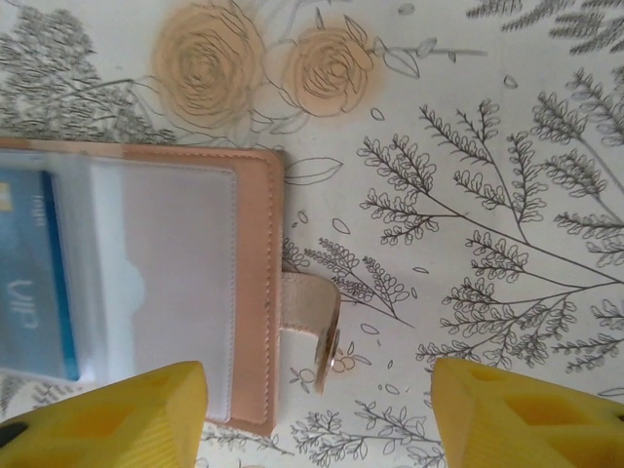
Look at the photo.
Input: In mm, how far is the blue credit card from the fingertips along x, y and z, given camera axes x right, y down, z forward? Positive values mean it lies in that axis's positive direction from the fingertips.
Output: -116, 11, 62
